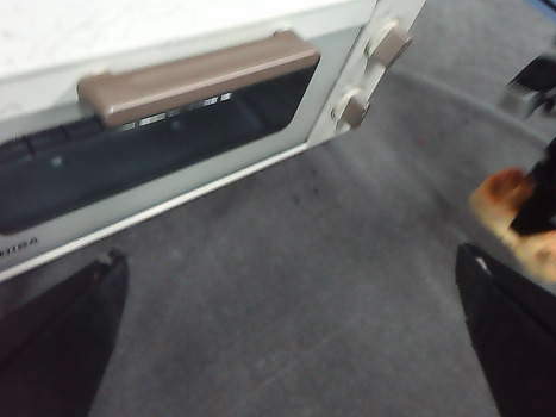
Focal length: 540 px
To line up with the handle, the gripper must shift left.
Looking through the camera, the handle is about 275 mm away.
